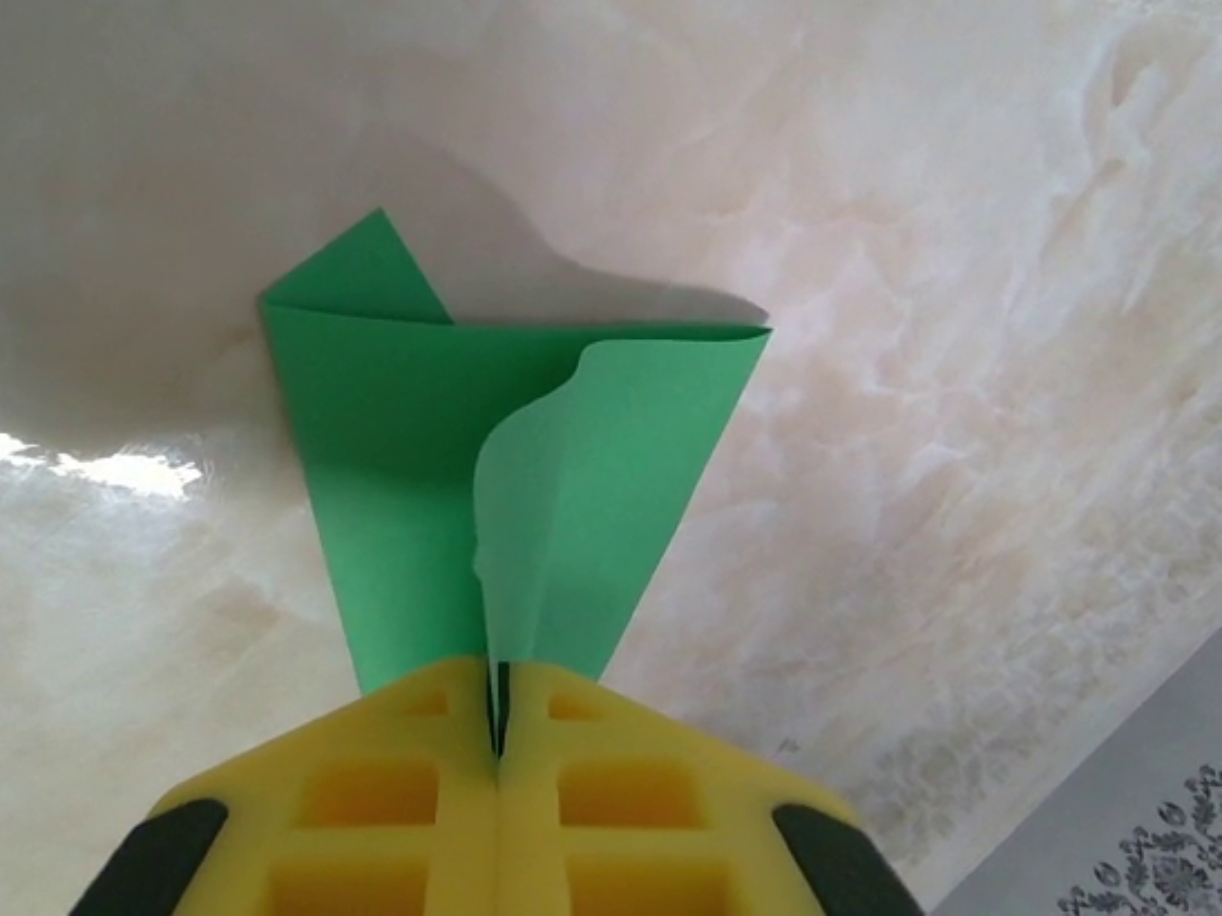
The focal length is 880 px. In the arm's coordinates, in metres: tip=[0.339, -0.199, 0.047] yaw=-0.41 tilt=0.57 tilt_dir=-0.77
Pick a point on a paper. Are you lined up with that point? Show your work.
Paper: at (385, 447)
Spot straight below the gripper: (379, 529)
Gap right in the image ≈ 0.002 m
Gap up in the image ≈ 0.013 m
Image right, in the arm's axes = (cos(yaw), sin(yaw)) = (cos(-0.41), sin(-0.41)) = (0.917, -0.399)
Image up, in the arm's axes = (-sin(yaw), cos(yaw)) = (0.399, 0.917)
Move = gap right × image right + gap up × image up = 0.002 × (0.917, -0.399) + 0.013 × (0.399, 0.917) = (0.007, 0.011) m
Target = tip + move = (0.339, -0.199) + (0.007, 0.011) = (0.346, -0.188) m
Distance to move = √(0.007² + 0.011²) = 0.013 m
Lined up (within 0.02 m)? 0.013 < 0.02, so yes
